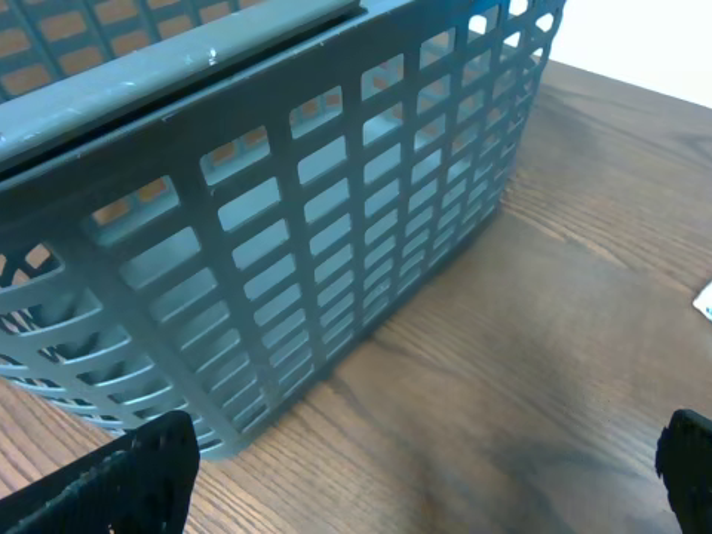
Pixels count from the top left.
### how far is the grey plastic lattice basket at (218, 195) off the gripper centerline, left or right? Give it in meters. Roughly is fine. Answer in JSON. Use signs: + is right.
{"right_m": -0.07}

### I'm the arm. In my wrist camera, how far is the grey plastic lattice basket at (218, 195) above or below where I'm pointing? Give it in meters. Roughly is fine. Answer in JSON. Count down as positive.
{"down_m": -0.02}

### How far ahead along the tool axis is the grey plastic lattice basket at (218, 195) from the TCP? Give it in meters. Roughly is fine. Answer in JSON.
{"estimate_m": 0.09}

